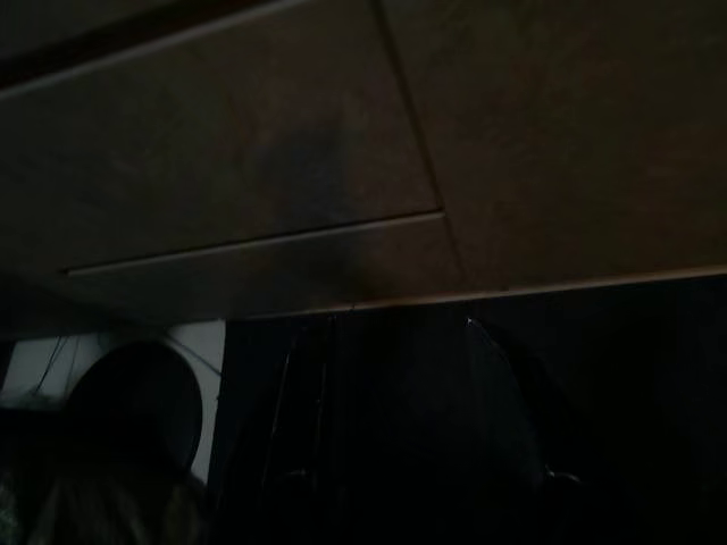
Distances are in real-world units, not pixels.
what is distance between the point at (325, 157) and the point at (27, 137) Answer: About 216 mm
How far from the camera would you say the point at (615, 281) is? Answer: About 633 mm
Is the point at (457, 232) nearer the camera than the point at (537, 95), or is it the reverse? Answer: The point at (537, 95)
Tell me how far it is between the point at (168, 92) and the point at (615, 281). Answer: About 600 mm
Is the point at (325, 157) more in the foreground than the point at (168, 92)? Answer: No
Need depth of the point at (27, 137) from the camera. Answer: About 332 mm
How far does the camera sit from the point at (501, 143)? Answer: About 337 mm
